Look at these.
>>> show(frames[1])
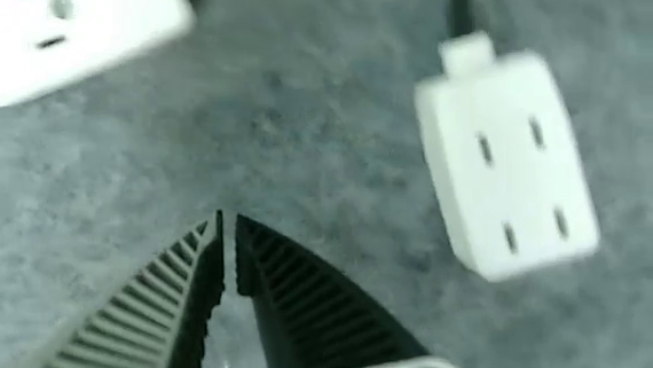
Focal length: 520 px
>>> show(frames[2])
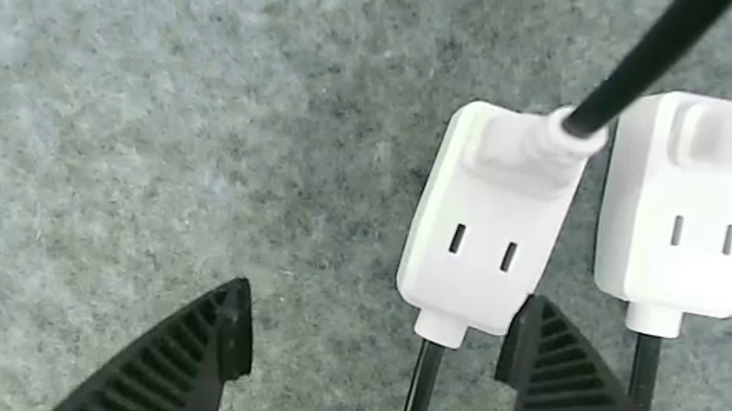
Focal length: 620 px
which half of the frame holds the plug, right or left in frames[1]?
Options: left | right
right
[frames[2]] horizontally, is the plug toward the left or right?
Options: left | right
right
